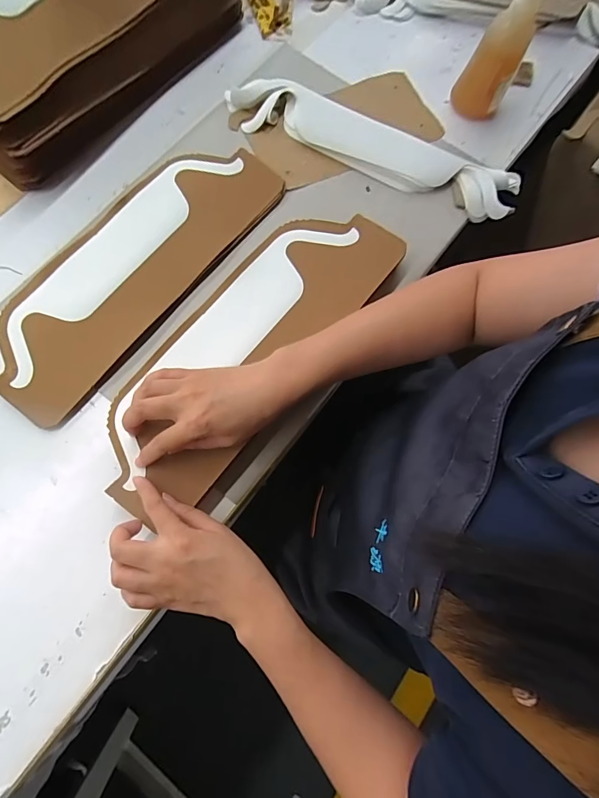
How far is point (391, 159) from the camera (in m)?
0.52
